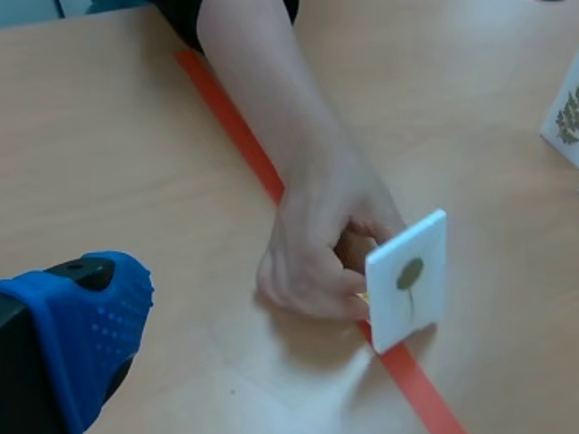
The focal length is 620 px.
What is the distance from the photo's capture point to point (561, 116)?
527 mm

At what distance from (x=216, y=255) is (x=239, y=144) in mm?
119

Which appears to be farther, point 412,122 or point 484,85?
point 484,85

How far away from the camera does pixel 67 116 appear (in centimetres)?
52.7

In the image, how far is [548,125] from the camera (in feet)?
1.777

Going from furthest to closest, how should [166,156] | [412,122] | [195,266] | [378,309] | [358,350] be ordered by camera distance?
[412,122] → [166,156] → [195,266] → [358,350] → [378,309]

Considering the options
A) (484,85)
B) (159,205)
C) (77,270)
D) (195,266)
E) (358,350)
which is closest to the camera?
(77,270)

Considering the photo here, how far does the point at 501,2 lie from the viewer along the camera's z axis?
72.7cm

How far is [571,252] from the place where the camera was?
45.2 centimetres

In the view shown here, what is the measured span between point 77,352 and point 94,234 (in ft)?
1.186

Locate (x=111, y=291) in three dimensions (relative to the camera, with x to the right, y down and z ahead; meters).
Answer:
(-0.028, 0.012, 0.100)

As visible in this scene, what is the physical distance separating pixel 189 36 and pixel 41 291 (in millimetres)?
486

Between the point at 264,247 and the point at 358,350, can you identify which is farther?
the point at 264,247

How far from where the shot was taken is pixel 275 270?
1.306 ft

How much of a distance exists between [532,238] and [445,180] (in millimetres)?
85

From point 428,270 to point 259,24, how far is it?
23.4 centimetres

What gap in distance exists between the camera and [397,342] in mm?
385

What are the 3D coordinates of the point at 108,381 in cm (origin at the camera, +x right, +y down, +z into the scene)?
(-3.0, 2.7, 10.2)

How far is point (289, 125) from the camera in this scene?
432 mm

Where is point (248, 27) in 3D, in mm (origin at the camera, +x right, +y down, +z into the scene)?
(-29, -141, 472)

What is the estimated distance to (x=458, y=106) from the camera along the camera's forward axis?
573mm

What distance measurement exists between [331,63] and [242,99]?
0.548 feet

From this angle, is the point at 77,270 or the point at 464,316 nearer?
the point at 77,270
